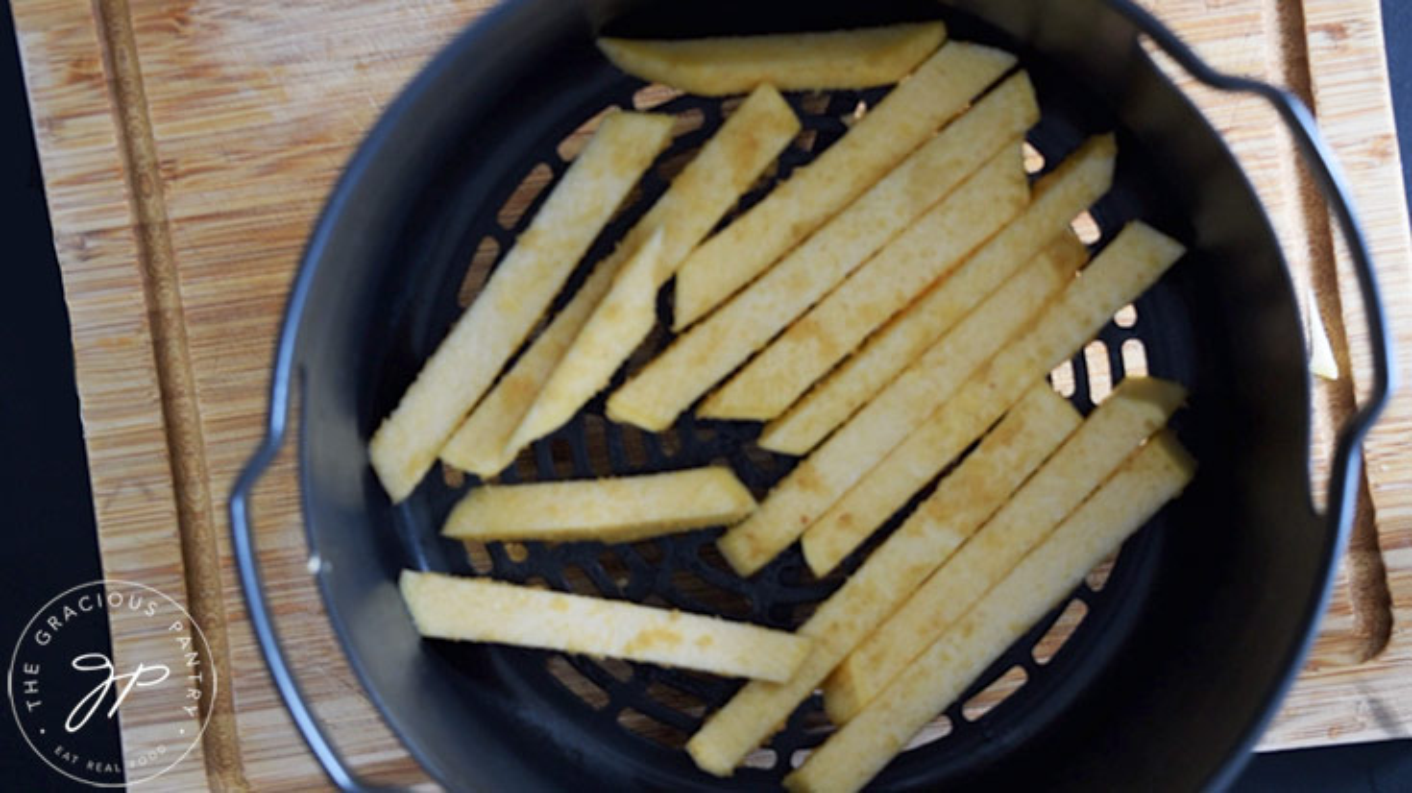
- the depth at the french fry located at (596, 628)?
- ~44.3 cm
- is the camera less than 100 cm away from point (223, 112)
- yep
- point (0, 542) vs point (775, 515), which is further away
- point (0, 542)
